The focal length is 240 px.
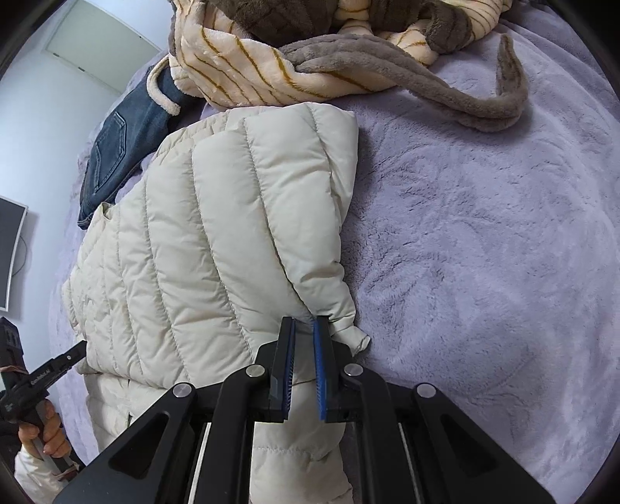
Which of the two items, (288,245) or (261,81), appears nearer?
(288,245)

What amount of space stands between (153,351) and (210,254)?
2.80 inches

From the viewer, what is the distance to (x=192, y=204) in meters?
0.117

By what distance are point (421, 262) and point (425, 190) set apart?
3.9 centimetres

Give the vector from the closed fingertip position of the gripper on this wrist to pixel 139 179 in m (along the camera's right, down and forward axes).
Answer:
(-0.252, -0.165, 0.153)

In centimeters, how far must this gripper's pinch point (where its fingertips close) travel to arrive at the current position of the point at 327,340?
3.8

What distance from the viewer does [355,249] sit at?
0.119 metres

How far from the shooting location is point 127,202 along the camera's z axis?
0.459 ft

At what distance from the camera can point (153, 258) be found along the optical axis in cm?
11.9

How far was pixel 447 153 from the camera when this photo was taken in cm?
10.8

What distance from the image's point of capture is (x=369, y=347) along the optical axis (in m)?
0.107

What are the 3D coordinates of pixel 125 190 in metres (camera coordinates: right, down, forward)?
(-0.287, -0.118, 0.290)

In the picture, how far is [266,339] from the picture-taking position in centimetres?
10.8

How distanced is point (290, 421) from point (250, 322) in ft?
0.171

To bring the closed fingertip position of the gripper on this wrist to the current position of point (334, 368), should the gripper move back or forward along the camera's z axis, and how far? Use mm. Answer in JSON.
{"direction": "back", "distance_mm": 51}

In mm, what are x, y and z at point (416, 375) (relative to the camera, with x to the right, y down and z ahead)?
(53, 53, 95)

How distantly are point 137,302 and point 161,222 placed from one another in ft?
0.171

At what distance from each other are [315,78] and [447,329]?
0.161 metres

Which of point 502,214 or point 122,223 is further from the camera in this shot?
point 122,223

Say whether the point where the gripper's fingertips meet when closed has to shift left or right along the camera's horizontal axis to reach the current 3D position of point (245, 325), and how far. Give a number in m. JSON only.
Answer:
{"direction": "left", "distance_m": 0.030}

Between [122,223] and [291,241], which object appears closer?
[291,241]

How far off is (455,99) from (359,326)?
5.04 inches

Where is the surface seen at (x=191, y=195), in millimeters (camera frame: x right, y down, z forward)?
(-63, -38, 119)

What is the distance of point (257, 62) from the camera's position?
0.390ft

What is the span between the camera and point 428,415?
0.052 metres
